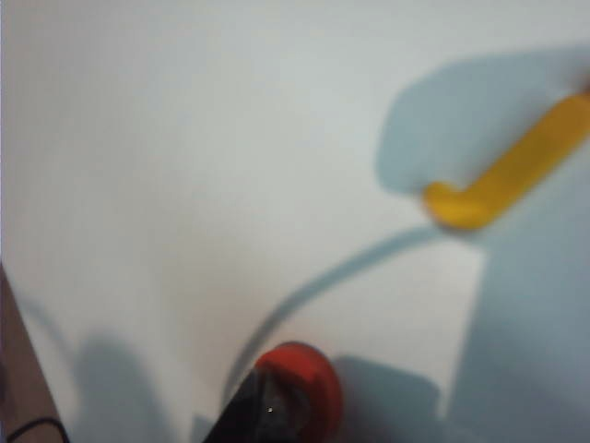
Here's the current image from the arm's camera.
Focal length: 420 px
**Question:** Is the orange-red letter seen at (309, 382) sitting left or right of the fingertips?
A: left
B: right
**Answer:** B

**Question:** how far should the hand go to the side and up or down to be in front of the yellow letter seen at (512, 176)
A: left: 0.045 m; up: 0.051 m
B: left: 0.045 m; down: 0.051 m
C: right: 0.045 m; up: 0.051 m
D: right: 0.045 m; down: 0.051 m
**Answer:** C

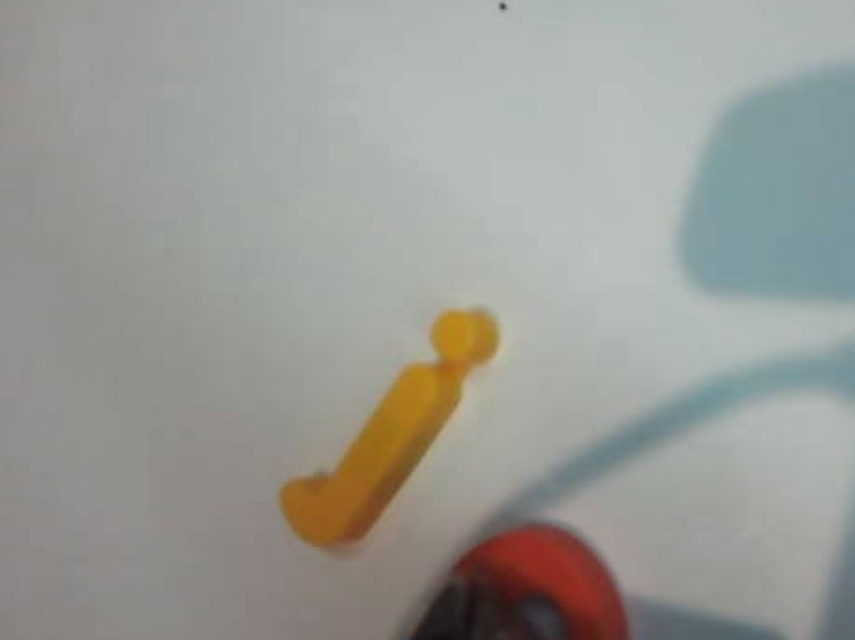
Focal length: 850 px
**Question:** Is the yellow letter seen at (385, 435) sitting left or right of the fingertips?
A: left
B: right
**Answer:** A

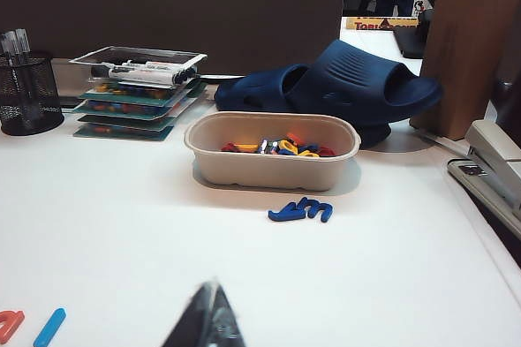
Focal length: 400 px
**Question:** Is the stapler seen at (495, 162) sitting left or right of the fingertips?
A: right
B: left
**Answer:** A

